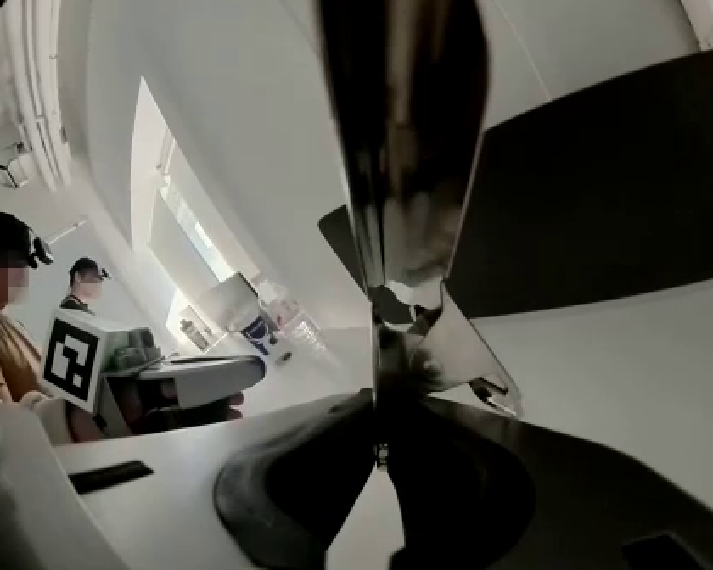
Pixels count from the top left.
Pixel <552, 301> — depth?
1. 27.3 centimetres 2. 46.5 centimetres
1
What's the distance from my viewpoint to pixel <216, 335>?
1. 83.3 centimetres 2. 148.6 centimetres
2
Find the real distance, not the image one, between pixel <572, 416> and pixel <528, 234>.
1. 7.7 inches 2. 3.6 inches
1
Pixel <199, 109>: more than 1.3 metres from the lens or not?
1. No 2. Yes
1
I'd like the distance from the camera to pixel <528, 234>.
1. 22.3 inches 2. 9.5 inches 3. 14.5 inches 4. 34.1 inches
2
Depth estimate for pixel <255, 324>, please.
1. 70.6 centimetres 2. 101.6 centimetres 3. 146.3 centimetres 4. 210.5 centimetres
1
